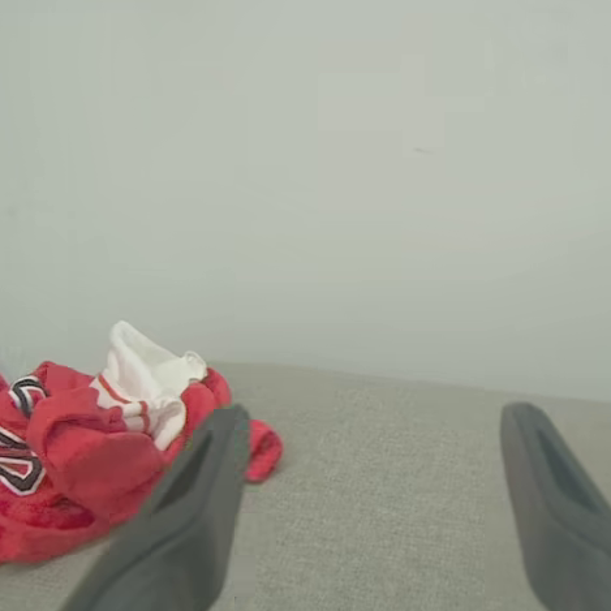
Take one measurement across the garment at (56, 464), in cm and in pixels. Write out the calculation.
Physical size ~ 9.8 cm
Opposite edges: (32, 374), (79, 546)
Apparent size = sqrt((79 - 32)**2 + (546 - 374)**2) = 178 px
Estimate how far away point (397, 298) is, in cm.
69.8
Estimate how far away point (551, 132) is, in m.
0.595
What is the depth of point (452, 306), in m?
0.687
